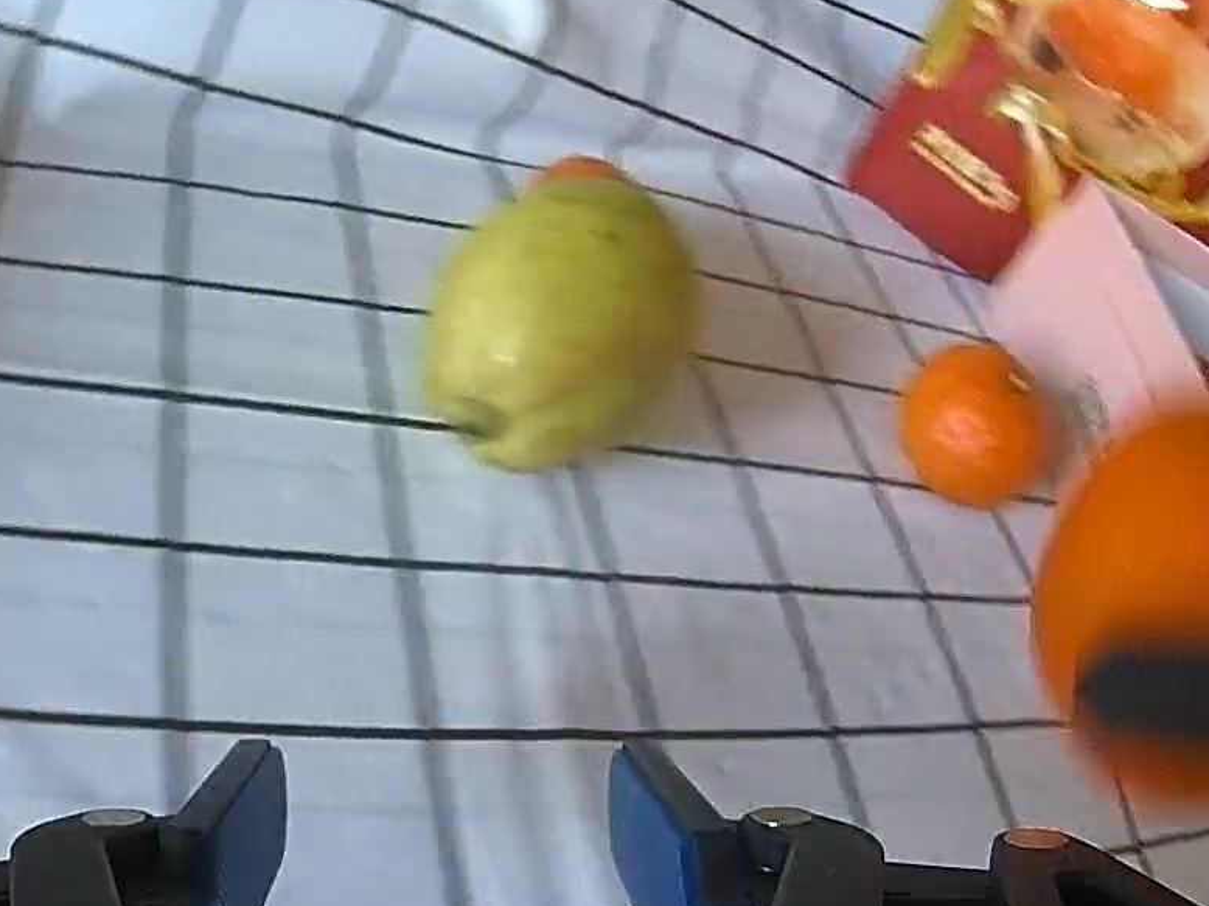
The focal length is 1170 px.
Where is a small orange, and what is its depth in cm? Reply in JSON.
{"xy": [978, 431], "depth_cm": 28.9}
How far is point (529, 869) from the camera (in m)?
0.199
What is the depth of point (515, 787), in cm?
20.9
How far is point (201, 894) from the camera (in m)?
0.096
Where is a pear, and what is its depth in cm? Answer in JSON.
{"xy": [563, 311], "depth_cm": 22.7}
